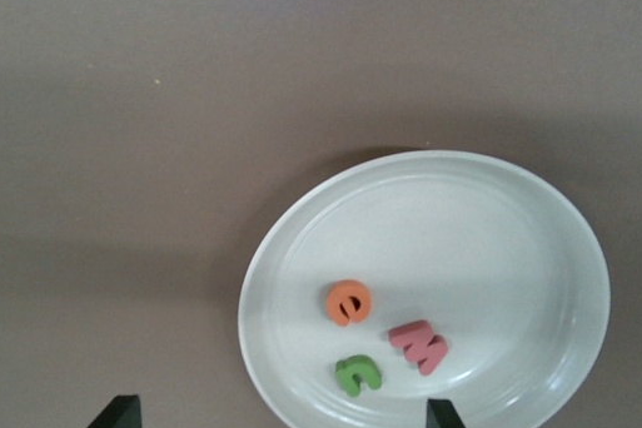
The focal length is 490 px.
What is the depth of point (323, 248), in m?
0.265
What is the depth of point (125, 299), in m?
0.288
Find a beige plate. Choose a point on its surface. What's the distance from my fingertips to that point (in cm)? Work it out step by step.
Where the fingertips would meet: at (287, 409), depth ~ 16.4 cm
Beige plate: at (542, 243), depth ~ 25.6 cm
Forward = object depth - fingertip depth = 25.6 - 16.4 = 9.2 cm
Right of the fingertips ~ 12.9 cm
Down from the fingertips ~ -5.4 cm
Total distance = sqrt(forward**2 + right**2 + down**2) = sqrt(9.2**2 + 12.9**2 + (-5.4)**2) = 16.7 cm
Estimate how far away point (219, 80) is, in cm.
24.0
